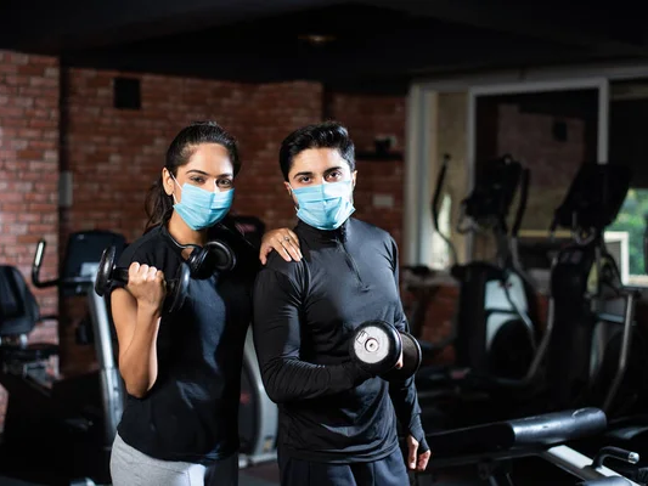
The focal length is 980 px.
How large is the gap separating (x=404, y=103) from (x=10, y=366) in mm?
3974

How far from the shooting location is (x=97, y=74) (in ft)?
22.9

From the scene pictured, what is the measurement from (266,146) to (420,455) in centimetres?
562

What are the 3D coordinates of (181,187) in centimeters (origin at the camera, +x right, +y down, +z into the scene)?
(-33, -13, 225)

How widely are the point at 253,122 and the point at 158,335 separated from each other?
5.86m

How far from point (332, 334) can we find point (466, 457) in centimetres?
116

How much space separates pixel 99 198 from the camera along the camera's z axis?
23.3ft

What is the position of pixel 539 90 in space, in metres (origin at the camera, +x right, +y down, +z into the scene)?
(1.63, -1.16, 7.49)

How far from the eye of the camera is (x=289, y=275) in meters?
2.15

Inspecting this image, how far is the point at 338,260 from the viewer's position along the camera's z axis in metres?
2.22

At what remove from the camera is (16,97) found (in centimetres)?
617

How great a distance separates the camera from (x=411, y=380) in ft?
7.82

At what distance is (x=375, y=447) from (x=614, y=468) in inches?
89.7

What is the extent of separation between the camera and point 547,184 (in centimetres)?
752

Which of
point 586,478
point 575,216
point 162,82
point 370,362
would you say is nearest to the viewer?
point 370,362

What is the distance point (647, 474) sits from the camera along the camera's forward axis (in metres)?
2.68

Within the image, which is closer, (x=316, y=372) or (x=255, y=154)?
(x=316, y=372)

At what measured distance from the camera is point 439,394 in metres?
6.67

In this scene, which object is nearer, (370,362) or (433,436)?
(370,362)

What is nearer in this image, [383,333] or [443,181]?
[383,333]

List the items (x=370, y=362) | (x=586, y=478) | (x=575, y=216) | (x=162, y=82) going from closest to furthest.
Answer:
(x=370, y=362)
(x=586, y=478)
(x=575, y=216)
(x=162, y=82)

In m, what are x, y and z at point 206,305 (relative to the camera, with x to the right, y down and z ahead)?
(-0.26, 0.14, 2.17)

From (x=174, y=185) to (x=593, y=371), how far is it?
14.8ft
